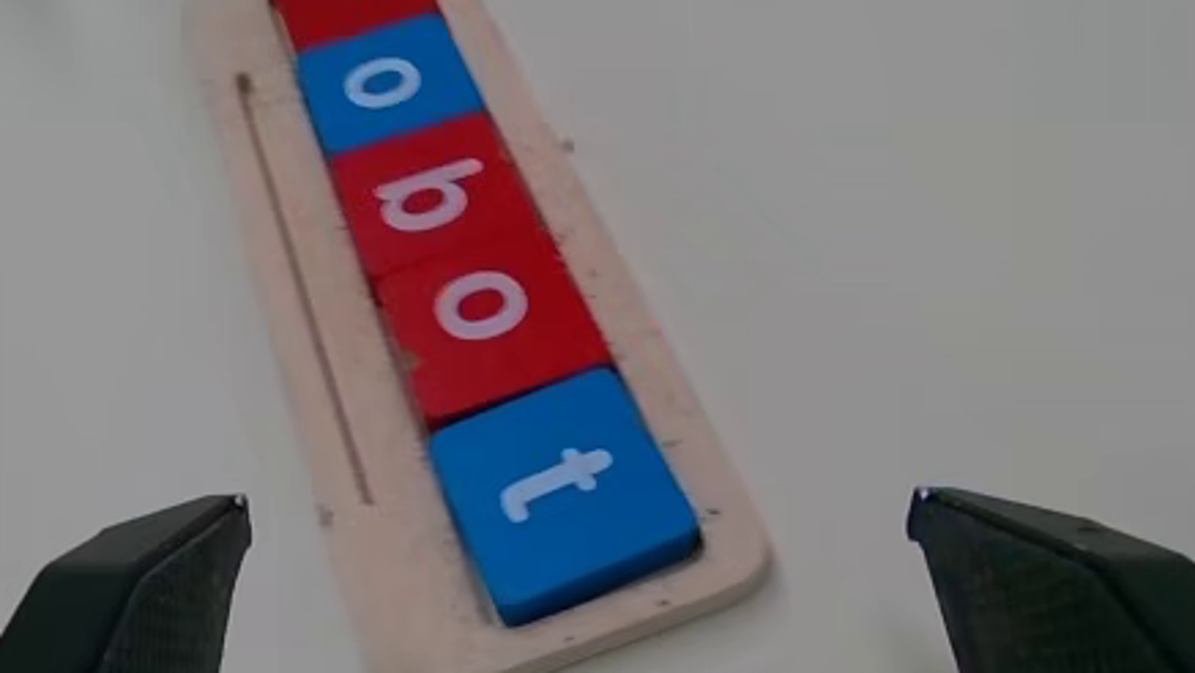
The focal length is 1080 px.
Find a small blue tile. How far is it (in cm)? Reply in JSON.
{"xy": [570, 504], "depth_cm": 15.4}
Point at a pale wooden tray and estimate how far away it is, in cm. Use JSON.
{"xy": [441, 649], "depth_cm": 15.0}
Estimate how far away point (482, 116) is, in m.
0.196
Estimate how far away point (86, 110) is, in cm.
21.4
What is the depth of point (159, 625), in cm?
7.9
